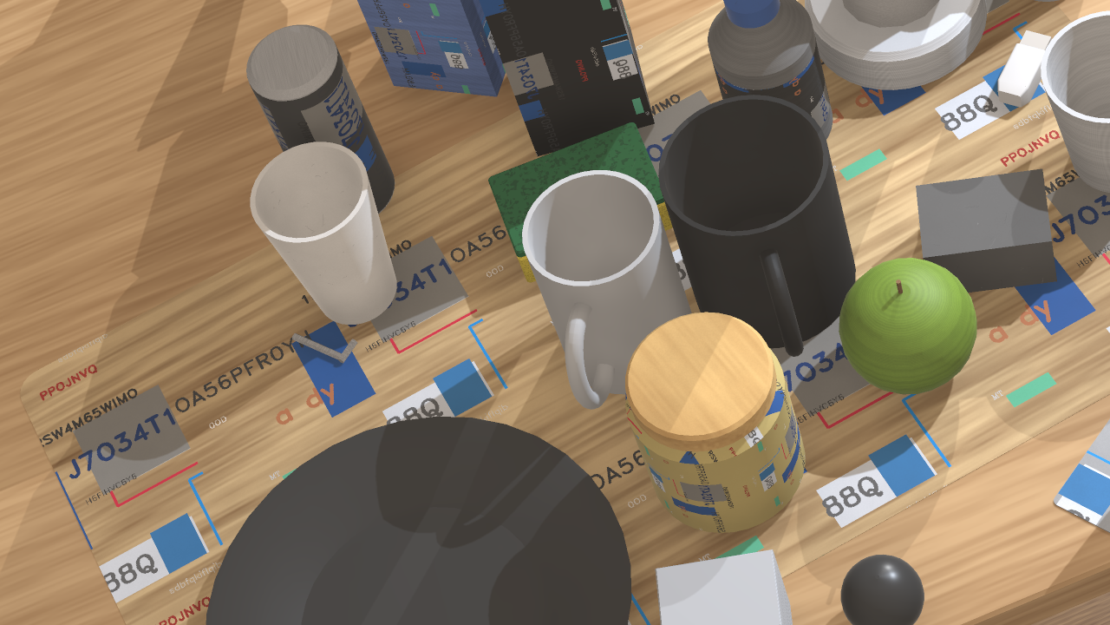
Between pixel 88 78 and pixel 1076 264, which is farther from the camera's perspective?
pixel 88 78

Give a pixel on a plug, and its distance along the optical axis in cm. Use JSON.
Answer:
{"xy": [1022, 69], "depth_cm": 166.3}

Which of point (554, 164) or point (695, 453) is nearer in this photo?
point (695, 453)

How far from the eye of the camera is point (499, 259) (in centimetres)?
168.9

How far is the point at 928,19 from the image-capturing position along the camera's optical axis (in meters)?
1.672

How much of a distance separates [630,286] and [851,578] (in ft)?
0.637

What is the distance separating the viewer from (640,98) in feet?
5.561

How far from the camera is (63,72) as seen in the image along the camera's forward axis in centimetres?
184.0

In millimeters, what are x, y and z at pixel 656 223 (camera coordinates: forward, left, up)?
(1541, -54, 47)

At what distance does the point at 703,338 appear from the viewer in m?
1.509

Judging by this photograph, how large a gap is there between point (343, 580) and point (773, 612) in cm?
26.1

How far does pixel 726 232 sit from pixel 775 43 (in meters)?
0.136

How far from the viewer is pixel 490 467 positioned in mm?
1599

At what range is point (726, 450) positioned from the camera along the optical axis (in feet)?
4.885

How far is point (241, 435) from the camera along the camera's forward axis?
1.660 meters

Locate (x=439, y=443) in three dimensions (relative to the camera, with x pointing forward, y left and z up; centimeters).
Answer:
(161.2, 6.4, -7.2)

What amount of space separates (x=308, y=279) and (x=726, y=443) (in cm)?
28.9

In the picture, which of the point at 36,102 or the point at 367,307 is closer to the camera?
the point at 367,307

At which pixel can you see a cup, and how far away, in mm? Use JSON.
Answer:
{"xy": [315, 207], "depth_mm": 1669}
